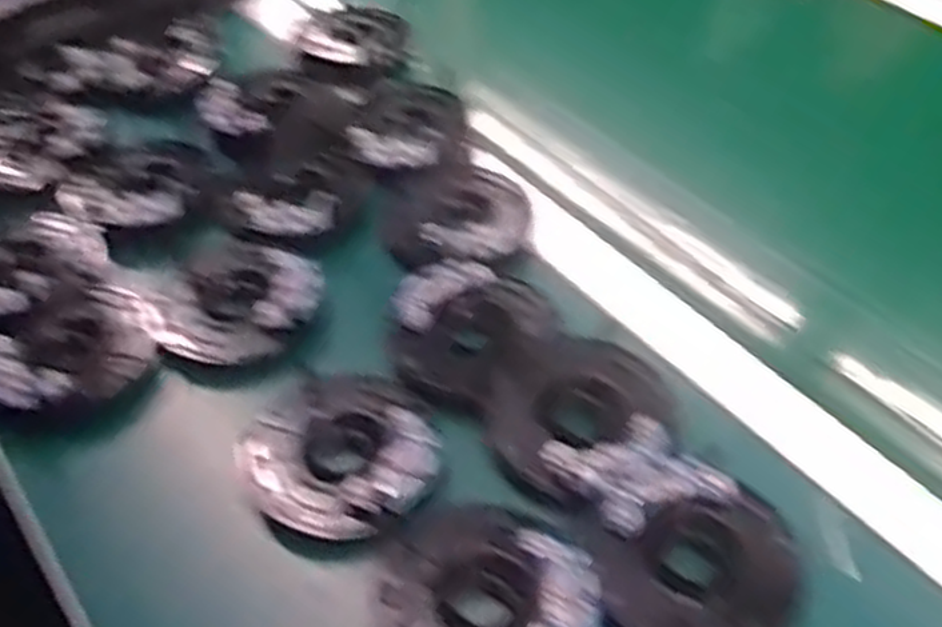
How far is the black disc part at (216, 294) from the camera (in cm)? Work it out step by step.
Edge pixels: (130, 285), (325, 285)
Real size ~ 12.1 cm
Apparent size = 325 - 130 = 195 px
Focal length ~ 1010 px
Distance = focal length * real size / apparent size = 1010 * 12.1 / 195 = 62.7 cm
